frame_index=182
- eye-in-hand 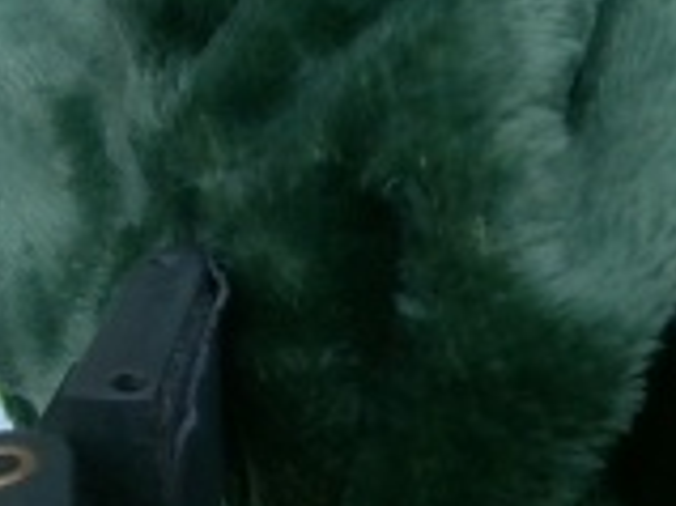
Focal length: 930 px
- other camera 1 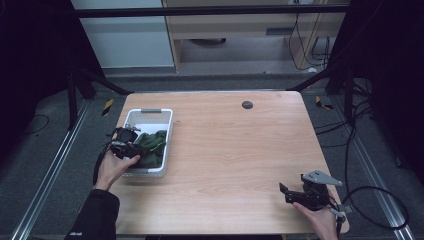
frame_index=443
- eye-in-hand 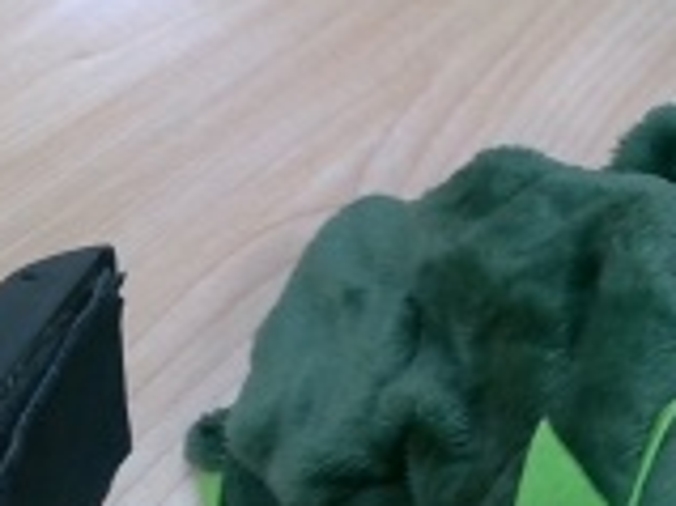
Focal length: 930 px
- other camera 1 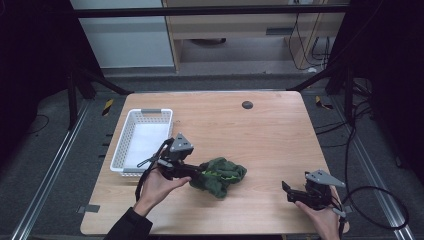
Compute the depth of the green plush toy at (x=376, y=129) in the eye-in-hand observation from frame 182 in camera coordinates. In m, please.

0.076 metres

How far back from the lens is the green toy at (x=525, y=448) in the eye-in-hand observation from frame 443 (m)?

0.142 metres

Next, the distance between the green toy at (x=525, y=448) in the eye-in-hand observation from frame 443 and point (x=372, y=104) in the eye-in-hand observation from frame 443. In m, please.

0.188 metres

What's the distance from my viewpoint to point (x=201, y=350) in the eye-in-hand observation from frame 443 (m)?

0.261 metres

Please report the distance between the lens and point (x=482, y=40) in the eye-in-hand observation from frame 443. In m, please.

0.329 metres

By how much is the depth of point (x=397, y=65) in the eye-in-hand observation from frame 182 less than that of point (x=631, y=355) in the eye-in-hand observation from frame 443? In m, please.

0.062 metres

